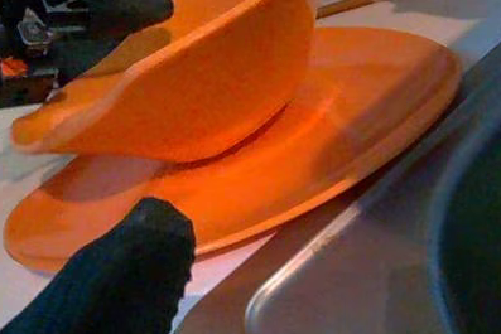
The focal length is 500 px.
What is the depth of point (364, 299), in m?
0.15
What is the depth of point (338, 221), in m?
0.18
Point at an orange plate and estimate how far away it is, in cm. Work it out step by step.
Location: (377, 86)
Edge pixels: (35, 268), (446, 48)
Size in the image = sqrt((446 - 35)**2 + (268 - 48)**2) = 466 px
Physical size ~ 22.3 cm
Depth = focal length * physical size / size in the image = 500 * 22.3 / 466 = 23.9 cm
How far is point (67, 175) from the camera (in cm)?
29.3
